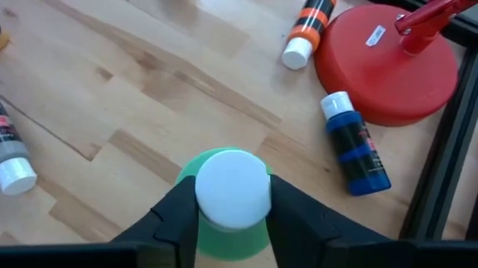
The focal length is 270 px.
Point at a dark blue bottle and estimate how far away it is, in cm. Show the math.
Pixel: (354, 145)
Edge pixels: (330, 94), (372, 192)
Apparent size = sqrt((372 - 330)**2 + (192 - 94)**2) = 107 px
True size ~ 9.9 cm
Depth = focal length * true size / apparent size = 270 * 9.9 / 107 = 25.0 cm
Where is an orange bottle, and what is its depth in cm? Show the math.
Pixel: (315, 14)
Edge pixels: (295, 25), (321, 36)
Apparent size = sqrt((321 - 295)**2 + (36 - 25)**2) = 28 px
True size ~ 3.0 cm
Depth = focal length * true size / apparent size = 270 * 3.0 / 28 = 28.9 cm
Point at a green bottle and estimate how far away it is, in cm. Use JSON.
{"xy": [230, 171], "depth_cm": 9.5}
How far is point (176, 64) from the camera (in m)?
0.297
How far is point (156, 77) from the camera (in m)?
0.291
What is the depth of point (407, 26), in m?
0.246
